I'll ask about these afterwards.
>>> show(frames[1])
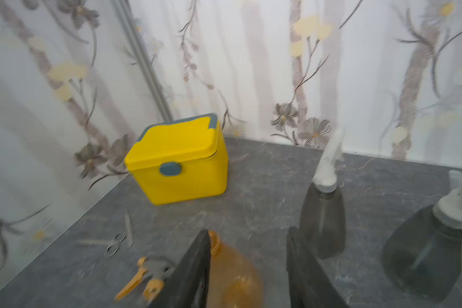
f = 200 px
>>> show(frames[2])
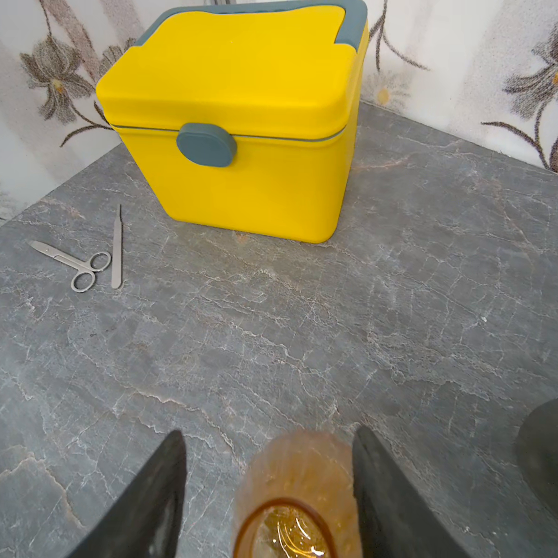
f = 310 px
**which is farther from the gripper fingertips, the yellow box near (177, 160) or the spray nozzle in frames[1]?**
the yellow box

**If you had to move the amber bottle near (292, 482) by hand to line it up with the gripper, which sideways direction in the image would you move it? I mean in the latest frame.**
left

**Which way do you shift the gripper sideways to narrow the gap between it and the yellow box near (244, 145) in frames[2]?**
left

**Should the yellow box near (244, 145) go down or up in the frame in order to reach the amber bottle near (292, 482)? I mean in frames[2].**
down

